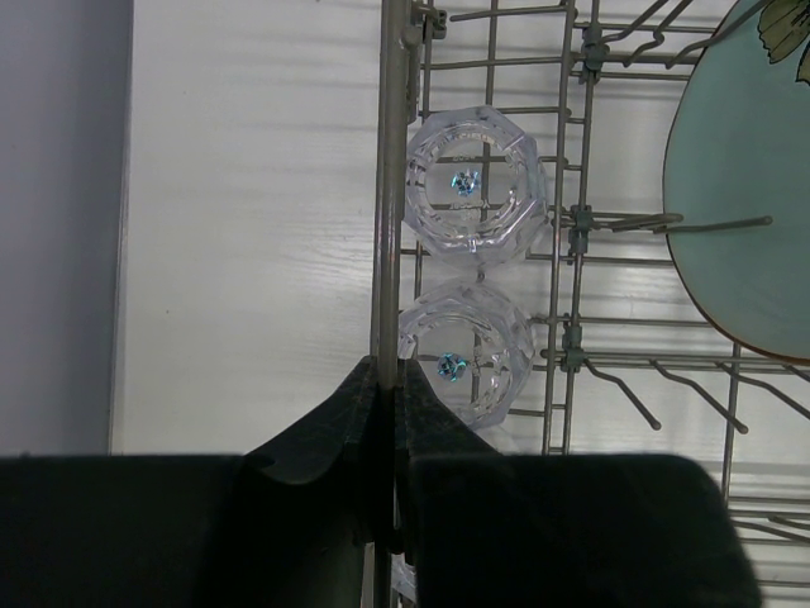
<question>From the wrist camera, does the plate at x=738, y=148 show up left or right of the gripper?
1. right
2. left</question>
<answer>1</answer>
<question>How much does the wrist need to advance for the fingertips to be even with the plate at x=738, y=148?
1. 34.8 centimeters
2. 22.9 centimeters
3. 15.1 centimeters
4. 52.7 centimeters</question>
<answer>3</answer>
